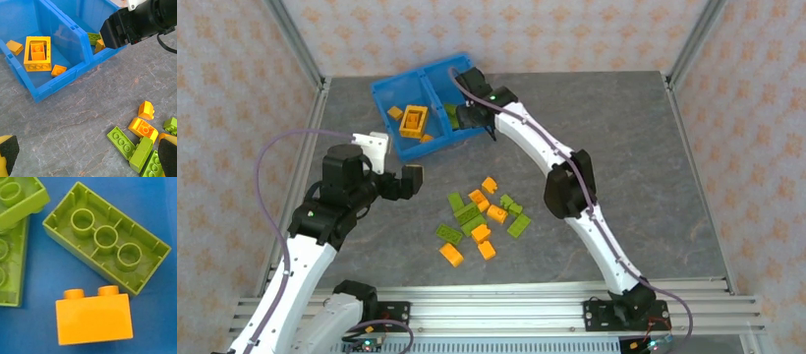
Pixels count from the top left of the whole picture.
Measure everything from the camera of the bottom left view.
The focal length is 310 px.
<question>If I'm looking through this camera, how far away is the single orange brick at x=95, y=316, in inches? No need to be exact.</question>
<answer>I'd estimate 5in.</answer>
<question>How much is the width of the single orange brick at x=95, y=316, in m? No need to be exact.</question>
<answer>About 0.02m.</answer>
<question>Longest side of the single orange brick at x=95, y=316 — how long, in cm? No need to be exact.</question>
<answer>That's around 3cm.</answer>
